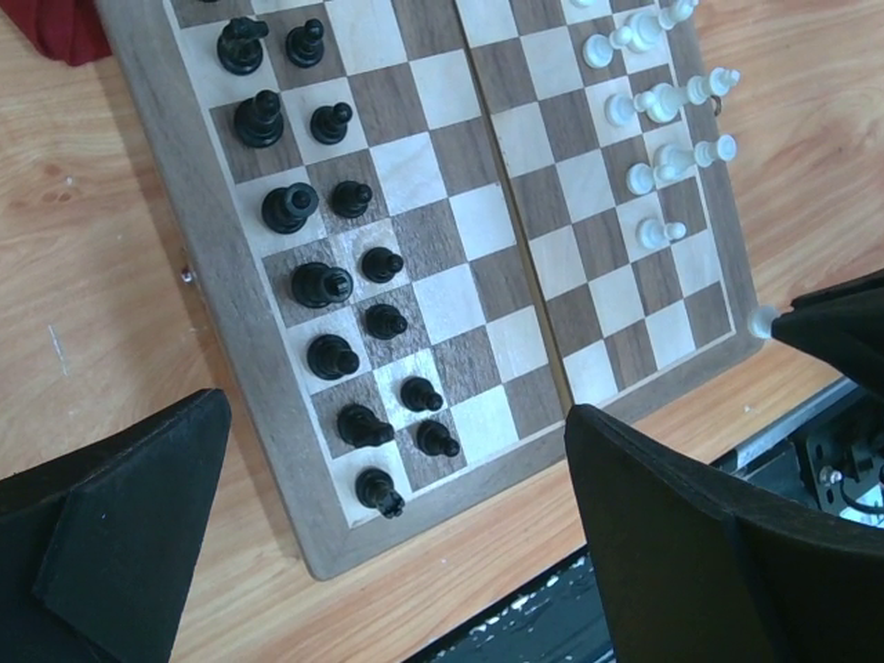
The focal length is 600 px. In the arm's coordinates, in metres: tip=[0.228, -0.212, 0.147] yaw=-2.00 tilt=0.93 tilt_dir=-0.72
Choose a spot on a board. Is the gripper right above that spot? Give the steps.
Board: at (560, 318)
Where the gripper would land: (301, 378)
Offset right in the image: about 0.129 m
Offset up in the image: about 0.029 m
Image right, in the arm's axes = (cos(yaw), sin(yaw)) = (cos(-2.00), sin(-2.00)) = (-0.416, -0.909)
Image up, in the arm's axes = (-sin(yaw), cos(yaw)) = (0.909, -0.416)
Move = offset right * image right + offset up * image up = 0.129 * (-0.416, -0.909) + 0.029 * (0.909, -0.416) = (-0.027, -0.129) m
Target = tip + move = (0.228, -0.212) + (-0.027, -0.129) = (0.201, -0.341) m
Distance to move = sqrt((-0.027)^2 + (-0.129)^2) = 0.132 m
Lined up (within 0.02 m)? 0.132 >= 0.02, so no
